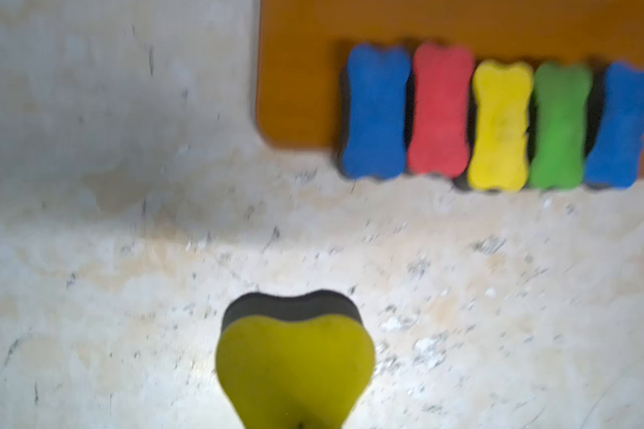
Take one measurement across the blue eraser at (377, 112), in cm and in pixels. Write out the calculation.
True span ~ 3.3 cm
Opposite edges: (349, 110), (405, 114)
Apparent span = sqrt((405 - 349)**2 + (114 - 110)**2) = 56 px
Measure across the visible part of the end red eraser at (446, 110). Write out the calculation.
True span ~ 3.2 cm
Opposite edges: (414, 109), (468, 112)
Apparent span = sqrt((468 - 414)**2 + (112 - 109)**2) = 54 px
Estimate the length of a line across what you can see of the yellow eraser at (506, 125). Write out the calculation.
True span ~ 3.2 cm
Opposite edges: (475, 124), (527, 127)
Apparent span = sqrt((527 - 475)**2 + (127 - 124)**2) = 52 px
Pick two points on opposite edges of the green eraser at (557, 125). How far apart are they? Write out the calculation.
True span ~ 3.1 cm
Opposite edges: (536, 124), (586, 128)
Apparent span = sqrt((586 - 536)**2 + (128 - 124)**2) = 50 px
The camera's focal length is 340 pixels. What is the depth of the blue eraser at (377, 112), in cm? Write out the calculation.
Depth = focal length * true span / apparent span = 340 * 3.3 / 56 = 20.0 cm
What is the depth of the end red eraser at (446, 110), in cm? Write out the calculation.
Depth = focal length * true span / apparent span = 340 * 3.2 / 54 = 20.1 cm
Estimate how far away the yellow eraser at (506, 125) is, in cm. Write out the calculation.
Depth = focal length * true span / apparent span = 340 * 3.2 / 52 = 20.9 cm
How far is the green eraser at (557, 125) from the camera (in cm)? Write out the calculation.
Depth = focal length * true span / apparent span = 340 * 3.1 / 50 = 21.1 cm
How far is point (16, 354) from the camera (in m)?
0.22
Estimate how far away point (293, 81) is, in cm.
21.3
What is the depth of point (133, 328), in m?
0.22
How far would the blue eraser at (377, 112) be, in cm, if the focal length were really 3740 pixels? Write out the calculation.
Depth = focal length * true span / apparent span = 3740 * 3.3 / 56 = 220.4 cm
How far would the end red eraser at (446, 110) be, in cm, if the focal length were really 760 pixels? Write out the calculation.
Depth = focal length * true span / apparent span = 760 * 3.2 / 54 = 45.0 cm
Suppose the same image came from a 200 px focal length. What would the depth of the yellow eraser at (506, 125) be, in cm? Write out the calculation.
Depth = focal length * true span / apparent span = 200 * 3.2 / 52 = 12.3 cm
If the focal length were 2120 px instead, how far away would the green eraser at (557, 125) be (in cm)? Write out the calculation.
Depth = focal length * true span / apparent span = 2120 * 3.1 / 50 = 131.4 cm
